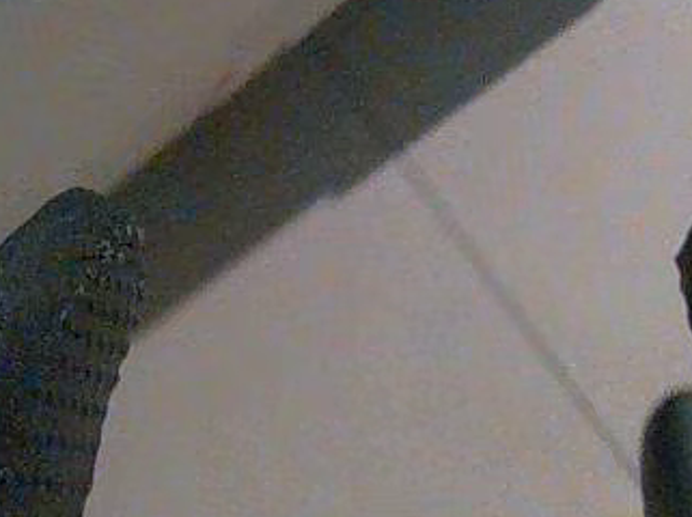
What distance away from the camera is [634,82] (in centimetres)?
65.0

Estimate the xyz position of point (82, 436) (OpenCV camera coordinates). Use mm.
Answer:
(-26, 17, 87)

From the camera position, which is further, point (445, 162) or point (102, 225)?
point (445, 162)

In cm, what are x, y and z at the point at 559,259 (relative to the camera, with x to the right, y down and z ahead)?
(15.9, 0.0, 65.4)

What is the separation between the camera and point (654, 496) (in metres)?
0.570

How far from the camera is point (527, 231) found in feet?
2.177

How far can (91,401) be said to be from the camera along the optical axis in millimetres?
89

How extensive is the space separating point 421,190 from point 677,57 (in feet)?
0.718

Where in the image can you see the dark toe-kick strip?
(507, 1)

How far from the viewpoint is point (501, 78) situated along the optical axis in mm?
676

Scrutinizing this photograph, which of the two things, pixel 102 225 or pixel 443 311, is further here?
pixel 443 311

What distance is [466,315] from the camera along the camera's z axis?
67.0 centimetres

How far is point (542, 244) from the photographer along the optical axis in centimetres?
65.9

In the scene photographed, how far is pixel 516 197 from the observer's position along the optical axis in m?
0.668

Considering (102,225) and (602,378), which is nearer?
(102,225)

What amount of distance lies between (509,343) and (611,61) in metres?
0.229

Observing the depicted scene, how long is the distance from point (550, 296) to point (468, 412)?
10.6 centimetres

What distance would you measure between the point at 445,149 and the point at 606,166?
0.124 metres
